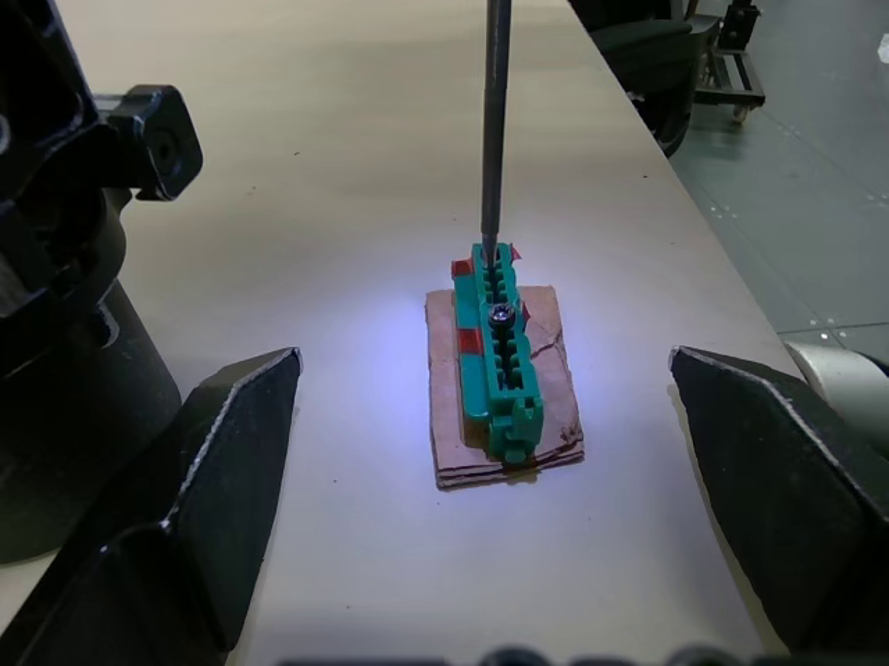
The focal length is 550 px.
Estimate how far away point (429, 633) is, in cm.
7.7
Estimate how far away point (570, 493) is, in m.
0.092
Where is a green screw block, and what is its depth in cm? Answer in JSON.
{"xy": [497, 378], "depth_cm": 9.1}
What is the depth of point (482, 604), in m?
0.080
